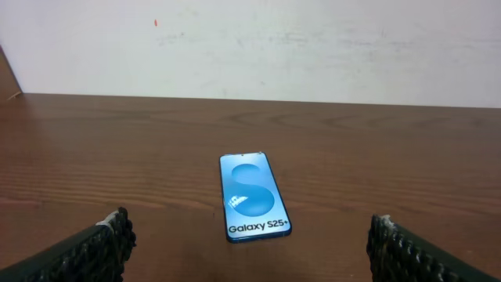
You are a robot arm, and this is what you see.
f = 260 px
The phone at (256, 216) is how far from the camera? Roughly is fine.
=> 30 centimeters.
What would you say the width of the phone at (256, 216) is? Roughly is fine.
=> 7 centimeters.
